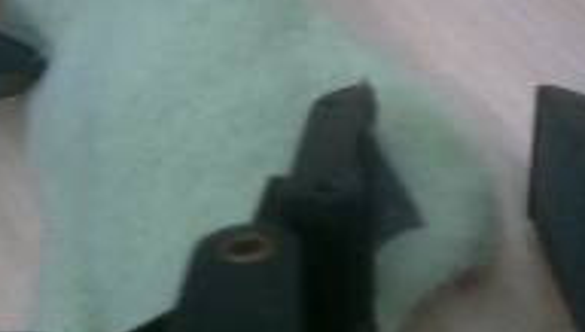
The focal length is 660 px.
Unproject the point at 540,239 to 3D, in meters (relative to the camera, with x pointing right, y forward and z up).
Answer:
(0.036, 0.095, -0.011)

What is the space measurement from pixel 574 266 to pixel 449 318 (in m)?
0.038

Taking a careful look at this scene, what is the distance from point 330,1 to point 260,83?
52 mm

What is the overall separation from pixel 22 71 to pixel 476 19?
0.086m

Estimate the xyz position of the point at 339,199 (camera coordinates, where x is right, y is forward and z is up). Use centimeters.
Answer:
(0.5, 7.1, -0.3)

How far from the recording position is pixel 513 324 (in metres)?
0.109

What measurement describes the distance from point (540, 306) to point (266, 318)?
6.6cm

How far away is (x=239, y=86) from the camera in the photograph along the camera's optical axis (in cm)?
9.7

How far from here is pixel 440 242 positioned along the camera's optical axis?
0.091 m

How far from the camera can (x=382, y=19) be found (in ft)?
0.444

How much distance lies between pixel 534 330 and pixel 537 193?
28 millimetres

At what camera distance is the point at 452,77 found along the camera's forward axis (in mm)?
126

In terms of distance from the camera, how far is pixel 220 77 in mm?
99

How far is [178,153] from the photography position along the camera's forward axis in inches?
3.88

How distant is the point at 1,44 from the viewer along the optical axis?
133 millimetres

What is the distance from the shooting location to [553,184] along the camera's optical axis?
8.5 cm

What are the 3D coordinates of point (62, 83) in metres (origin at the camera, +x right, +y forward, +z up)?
(-0.040, 0.124, 0.015)
